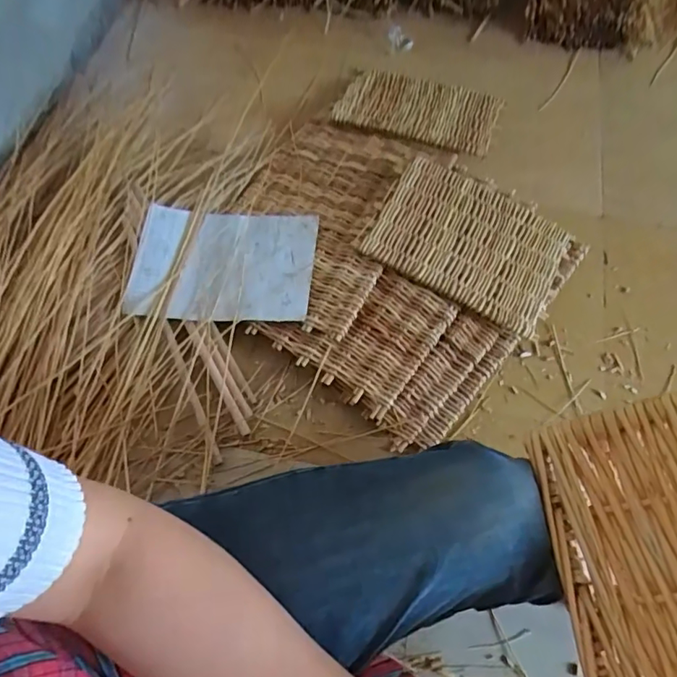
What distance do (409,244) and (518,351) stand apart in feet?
0.858

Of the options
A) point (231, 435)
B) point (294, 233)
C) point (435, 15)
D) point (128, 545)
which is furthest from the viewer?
point (435, 15)

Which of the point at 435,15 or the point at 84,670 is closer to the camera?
the point at 84,670

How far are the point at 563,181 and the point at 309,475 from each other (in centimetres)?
92.7

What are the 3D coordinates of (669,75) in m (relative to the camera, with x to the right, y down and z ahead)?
(0.760, -0.604, 1.183)

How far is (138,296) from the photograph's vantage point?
2.865 ft

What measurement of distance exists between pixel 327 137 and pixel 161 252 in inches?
16.83

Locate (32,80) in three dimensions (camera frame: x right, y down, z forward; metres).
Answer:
(-0.602, -0.507, 1.012)

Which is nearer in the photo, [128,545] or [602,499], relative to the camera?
[128,545]

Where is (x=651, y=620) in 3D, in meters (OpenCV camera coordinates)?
(0.209, 0.189, 0.345)

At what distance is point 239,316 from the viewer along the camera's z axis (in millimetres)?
842

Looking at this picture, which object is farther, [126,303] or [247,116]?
[247,116]

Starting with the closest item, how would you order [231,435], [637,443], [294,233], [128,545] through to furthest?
[128,545] < [637,443] < [231,435] < [294,233]

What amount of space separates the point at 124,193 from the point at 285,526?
777mm

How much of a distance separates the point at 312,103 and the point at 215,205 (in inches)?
15.25

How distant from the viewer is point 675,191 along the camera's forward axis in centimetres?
107.9

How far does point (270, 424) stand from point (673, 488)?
580mm

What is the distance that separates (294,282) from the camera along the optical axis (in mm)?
862

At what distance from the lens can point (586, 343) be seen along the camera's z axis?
2.914 feet

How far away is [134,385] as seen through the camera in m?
0.808

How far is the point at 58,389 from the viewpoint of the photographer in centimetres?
80.5

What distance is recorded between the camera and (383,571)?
0.352 metres

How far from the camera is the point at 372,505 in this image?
1.218 feet
